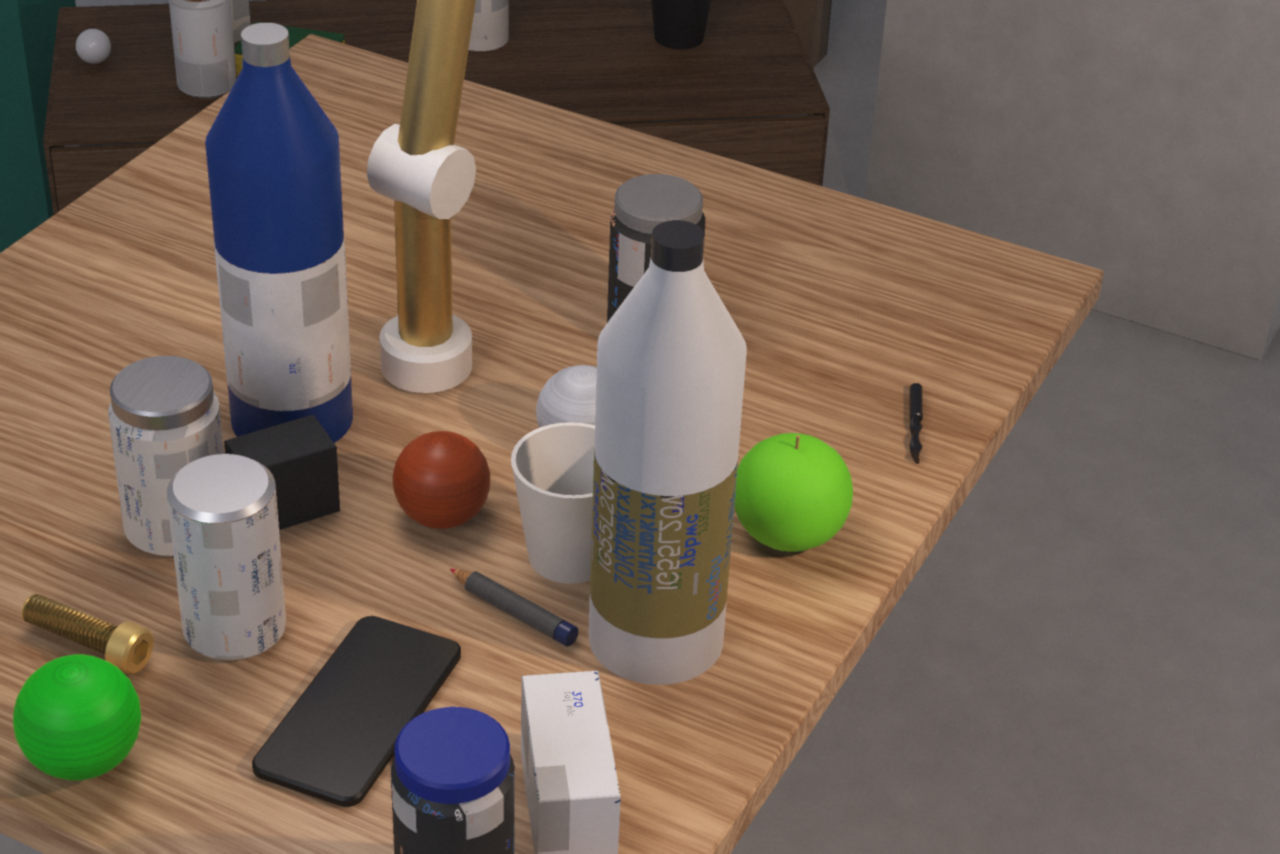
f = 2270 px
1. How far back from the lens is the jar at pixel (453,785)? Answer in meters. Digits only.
1.20
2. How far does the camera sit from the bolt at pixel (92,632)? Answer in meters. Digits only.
1.43
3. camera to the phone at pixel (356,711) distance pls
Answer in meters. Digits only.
1.40
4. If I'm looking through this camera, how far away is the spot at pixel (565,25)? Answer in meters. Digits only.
2.76
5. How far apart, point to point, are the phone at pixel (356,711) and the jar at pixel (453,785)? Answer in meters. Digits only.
0.21
